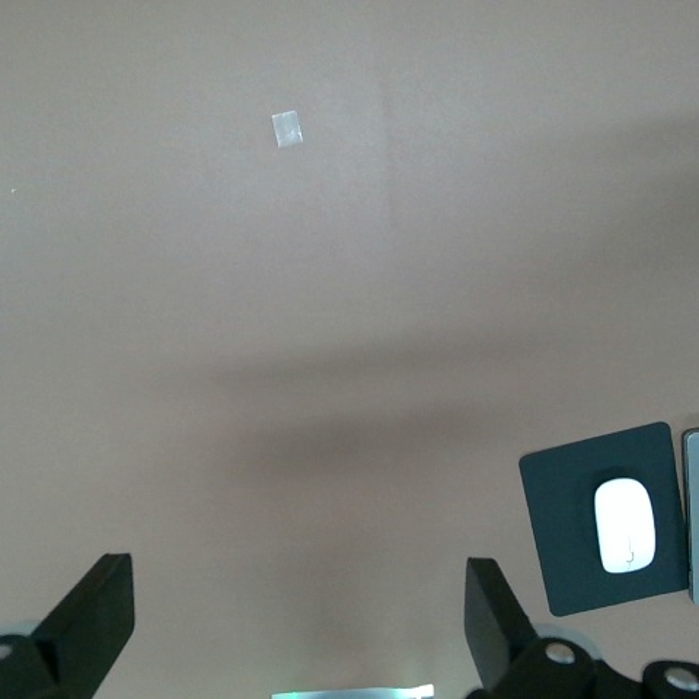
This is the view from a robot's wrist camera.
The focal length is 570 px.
Operator: I'm about to grab the white mouse at pixel (621,498). How wide is it? A rough figure will do. Reply in plain English.
Robot: Approximately 0.06 m.
